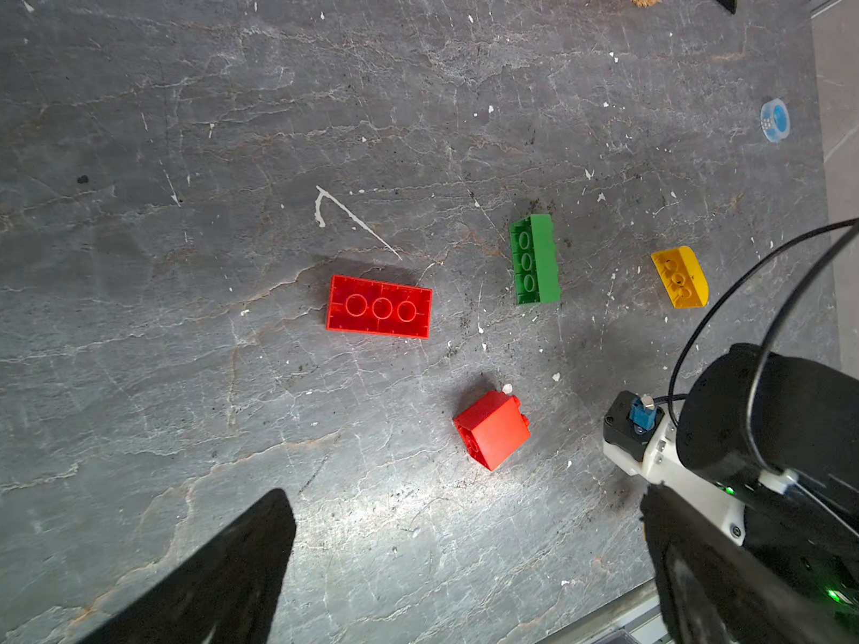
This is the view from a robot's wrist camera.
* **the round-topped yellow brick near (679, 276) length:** 64 mm
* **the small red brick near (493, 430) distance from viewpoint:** 247 mm
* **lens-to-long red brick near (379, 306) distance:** 231 mm
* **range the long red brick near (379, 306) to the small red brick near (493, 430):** 110 mm
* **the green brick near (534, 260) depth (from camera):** 273 mm
